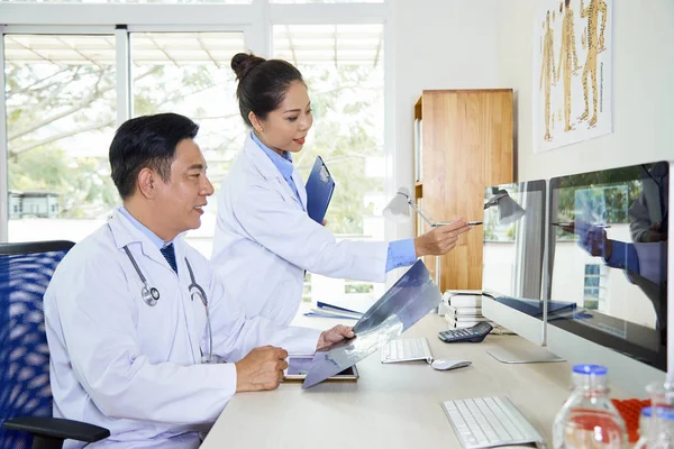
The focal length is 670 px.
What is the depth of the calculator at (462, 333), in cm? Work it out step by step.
Opposite edges: (440, 340), (493, 326)
Physical size ≈ 15.4 cm
Size in pixels = √((493 - 440)² + (340 - 326)²) = 55 px
Distance from the camera = focal length × physical size / size in pixels = 670 × 15.4 / 55 = 187.6 cm
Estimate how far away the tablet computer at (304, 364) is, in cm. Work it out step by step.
Opposite edges: (284, 370), (358, 370)
Physical size ≈ 16.7 cm
Size in pixels = 358 - 284 = 74 px
Distance from the camera = focal length × physical size / size in pixels = 670 × 16.7 / 74 = 151.2 cm
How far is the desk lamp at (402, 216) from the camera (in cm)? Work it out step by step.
Opposite edges: (383, 209), (440, 281)
Physical size ≈ 30.3 cm
Size in pixels = √((440 - 383)² + (281 - 209)²) = 92 px
Distance from the camera = focal length × physical size / size in pixels = 670 × 30.3 / 92 = 220.7 cm
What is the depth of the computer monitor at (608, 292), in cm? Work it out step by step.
Opposite edges: (631, 165), (631, 395)
Physical size ≈ 38.4 cm
Size in pixels = 395 - 165 = 230 px
Distance from the camera = focal length × physical size / size in pixels = 670 × 38.4 / 230 = 111.9 cm
